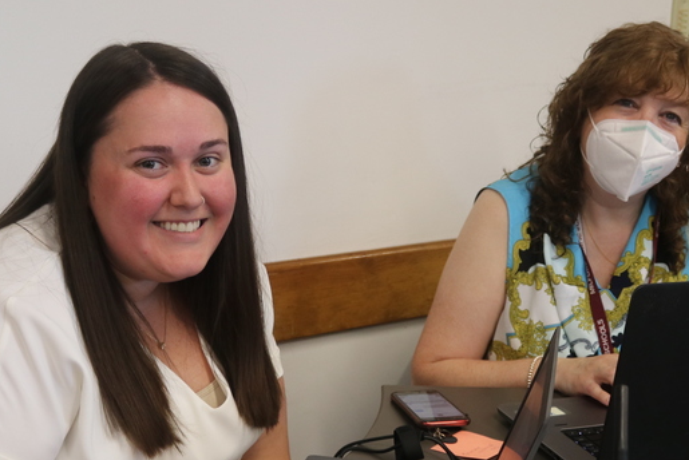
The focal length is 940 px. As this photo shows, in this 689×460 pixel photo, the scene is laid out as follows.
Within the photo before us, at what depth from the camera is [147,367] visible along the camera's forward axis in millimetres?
1220

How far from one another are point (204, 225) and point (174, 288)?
0.56 ft

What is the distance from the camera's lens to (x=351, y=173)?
7.09 feet

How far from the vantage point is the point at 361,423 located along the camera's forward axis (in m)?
2.32

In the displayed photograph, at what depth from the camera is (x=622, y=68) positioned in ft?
5.75

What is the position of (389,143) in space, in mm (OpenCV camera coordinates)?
(108, -200, 2211)

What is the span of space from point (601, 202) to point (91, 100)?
1056mm

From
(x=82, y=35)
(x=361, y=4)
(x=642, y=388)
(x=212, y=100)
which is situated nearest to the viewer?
(x=642, y=388)

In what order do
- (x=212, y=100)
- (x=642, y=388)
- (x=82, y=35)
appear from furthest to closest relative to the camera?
(x=82, y=35) > (x=212, y=100) > (x=642, y=388)

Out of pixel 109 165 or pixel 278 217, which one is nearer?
pixel 109 165

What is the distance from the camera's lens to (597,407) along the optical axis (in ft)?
4.76

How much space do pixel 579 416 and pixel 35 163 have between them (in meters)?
1.08

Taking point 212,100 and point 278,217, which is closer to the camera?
point 212,100

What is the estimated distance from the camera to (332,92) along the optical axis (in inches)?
82.4

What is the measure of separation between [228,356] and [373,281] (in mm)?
876

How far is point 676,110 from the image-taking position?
5.79 feet

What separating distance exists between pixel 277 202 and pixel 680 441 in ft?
3.73

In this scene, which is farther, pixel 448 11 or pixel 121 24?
pixel 448 11

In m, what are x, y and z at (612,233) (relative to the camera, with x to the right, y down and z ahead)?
(0.54, 0.01, 1.87)

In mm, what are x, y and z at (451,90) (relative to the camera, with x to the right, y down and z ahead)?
(260, -336, 2283)

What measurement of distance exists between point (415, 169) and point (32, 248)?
1.22 metres

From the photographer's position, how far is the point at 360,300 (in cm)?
220

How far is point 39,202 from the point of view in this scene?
4.33ft
